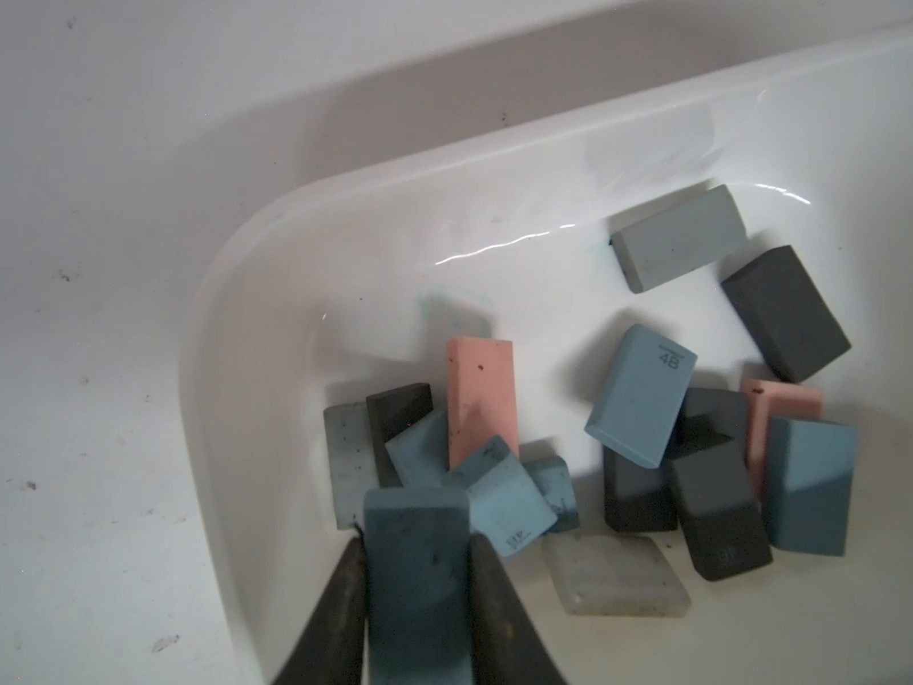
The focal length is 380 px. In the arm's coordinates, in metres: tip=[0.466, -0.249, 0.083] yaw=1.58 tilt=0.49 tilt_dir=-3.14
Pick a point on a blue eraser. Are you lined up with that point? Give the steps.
Blue eraser: at (416, 593)
Spot straight below the gripper: (413, 552)
Offset right in the image ≈ 0.001 m
Offset up in the image ≈ -0.001 m
Image right, in the arm's axes = (cos(yaw), sin(yaw)) = (cos(1.58), sin(1.58)) = (-0.009, 1.000)
Image up, in the arm's axes = (-sin(yaw), cos(yaw)) = (-1.000, -0.009)
Move = offset right * image right + offset up * image up = 0.001 * (-0.009, 1.000) + (-0.001) * (-1.000, -0.009) = (0.001, 0.001) m
New position = tip + move = (0.466, -0.249) + (0.001, 0.001) = (0.467, -0.248) m
Length of the move = sqrt(0.001^2 + 0.001^2) = 0.001 m
Lined up (within 0.02 m)? 0.001 < 0.02, so yes
